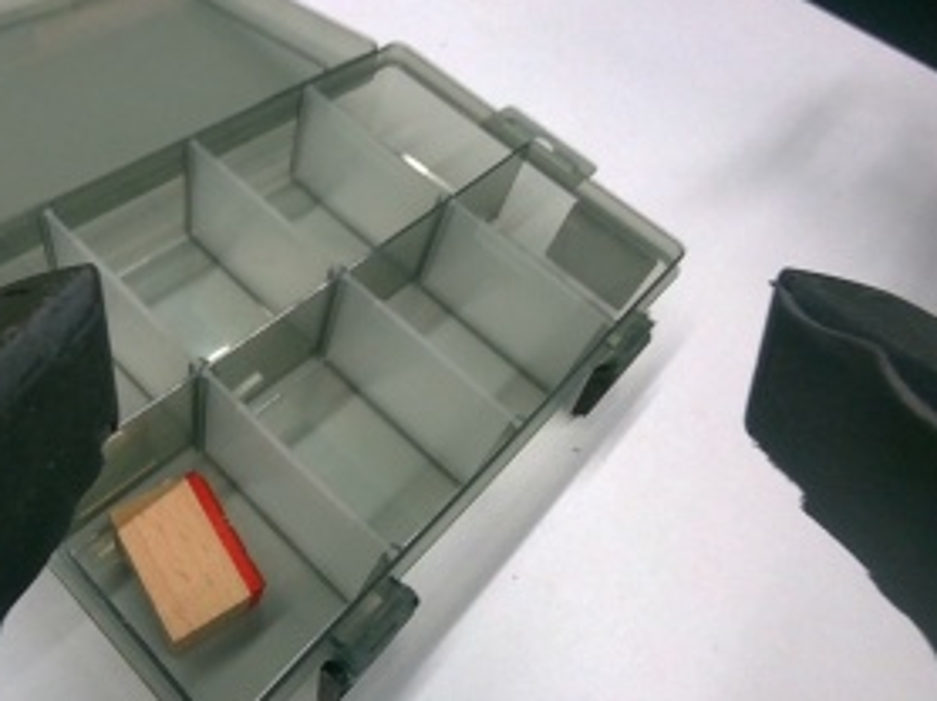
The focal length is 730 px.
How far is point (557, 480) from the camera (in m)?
0.224
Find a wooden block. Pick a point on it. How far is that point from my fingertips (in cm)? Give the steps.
Where the fingertips would meet: at (446, 343), depth ≈ 11.2 cm
Wooden block: at (193, 567), depth ≈ 17.1 cm
Ahead = object depth − fingertip depth = 17.1 − 11.2 = 5.9 cm
Right of the fingertips ≈ -5.4 cm
Down from the fingertips ≈ 5.4 cm
Straight-line distance = √(ahead² + right² + down²) = √(5.9² + (-5.4)² + 5.4²) = 9.7 cm
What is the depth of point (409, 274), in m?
0.247
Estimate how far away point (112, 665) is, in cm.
17.0
